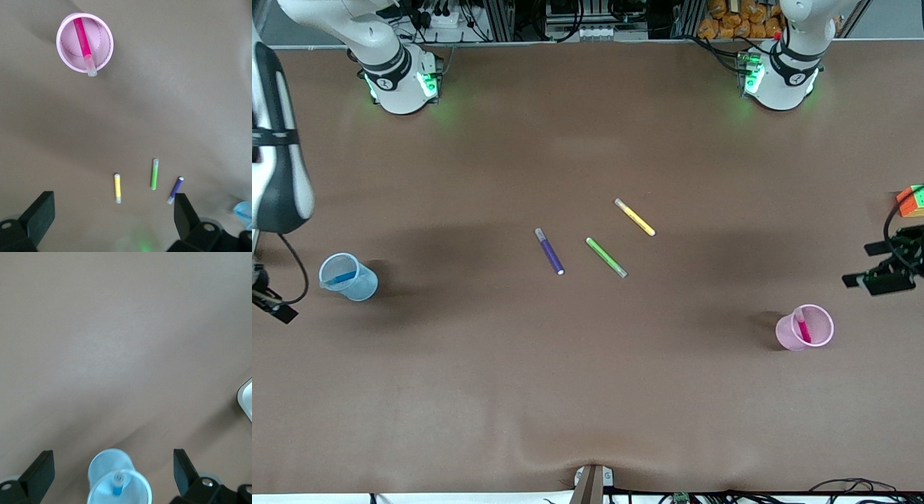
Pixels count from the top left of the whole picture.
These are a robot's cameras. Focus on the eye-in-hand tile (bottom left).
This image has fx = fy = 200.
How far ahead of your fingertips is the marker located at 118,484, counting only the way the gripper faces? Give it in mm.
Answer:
About 102 mm, forward only.
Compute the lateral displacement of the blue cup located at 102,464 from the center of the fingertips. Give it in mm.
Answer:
28 mm left.
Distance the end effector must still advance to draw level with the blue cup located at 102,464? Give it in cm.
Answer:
15.4 cm ahead.
